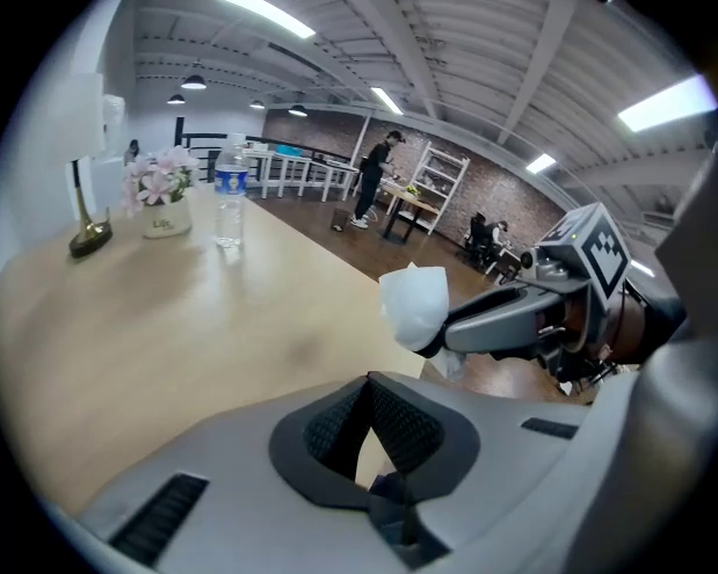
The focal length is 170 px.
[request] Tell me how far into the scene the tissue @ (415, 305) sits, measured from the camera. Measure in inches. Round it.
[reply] The camera is separated from the tissue @ (415, 305) by 5 in.
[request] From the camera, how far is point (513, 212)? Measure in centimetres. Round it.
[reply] Point (513, 212) appears at a camera distance of 319 cm.
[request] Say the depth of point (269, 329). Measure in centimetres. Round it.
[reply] The z-distance from the camera to point (269, 329) is 22 cm.
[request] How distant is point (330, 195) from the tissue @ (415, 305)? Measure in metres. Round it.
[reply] The tissue @ (415, 305) and point (330, 195) sit about 4.38 m from each other.
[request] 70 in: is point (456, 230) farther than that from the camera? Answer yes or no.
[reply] yes
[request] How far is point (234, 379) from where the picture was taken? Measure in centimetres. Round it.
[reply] In this image, the depth of point (234, 379) is roughly 16 cm.
